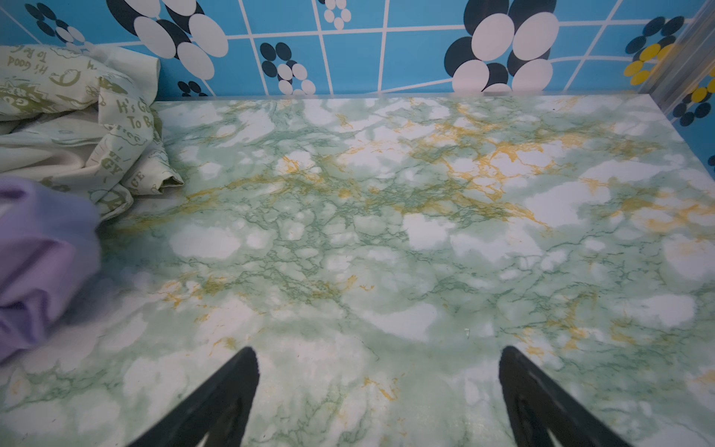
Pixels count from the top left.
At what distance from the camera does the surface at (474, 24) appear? 0.339 metres
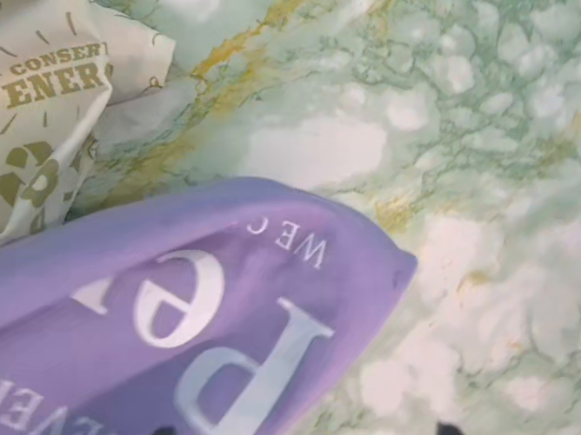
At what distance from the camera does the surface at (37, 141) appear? 0.248 metres
